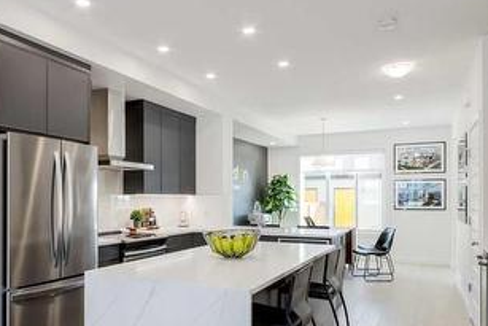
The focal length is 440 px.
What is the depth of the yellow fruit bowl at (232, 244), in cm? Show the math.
Edges: (204, 238), (259, 236)
True size ≈ 34.6 cm
Size in the image = √((259 − 204)² + (238 − 236)²) = 55 px
Depth = focal length × true size / size in the image = 440 × 34.6 / 55 = 276.8 cm
